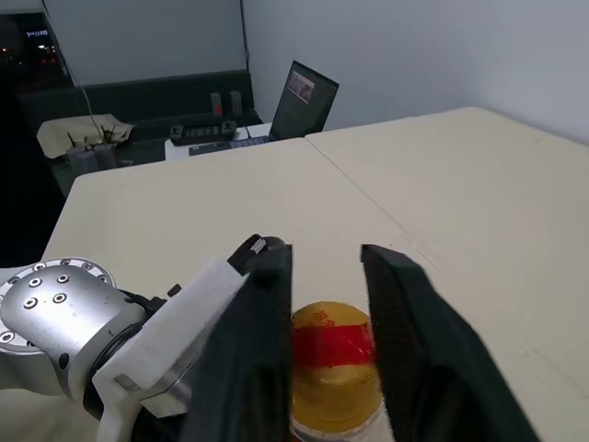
Prompt: Report the depth value at the yellow cap at pixel column 334, row 371.
Response: Roughly 3.5 in from the viewpoint.

Prompt: Can you tell how far the point at column 344, row 384 is from the camera?
Response: Roughly 3.4 in.

Prompt: Estimate depth: the point at column 208, row 142.
Response: 41.0 in, roughly.

Prompt: Who's closer to the camera, the point at column 112, row 419 or the point at column 188, row 138?
Response: the point at column 112, row 419

Prompt: depth check: the point at column 145, row 424 beyond the point at column 222, row 127? Reply YES or NO.
Response: NO

Prompt: I want to know how far the point at column 386, row 201 is from the camera.
Response: 18.1 in or so.

Prompt: What distance is there between the point at column 112, row 419 and the point at column 386, row 201?
Response: roughly 15.2 in

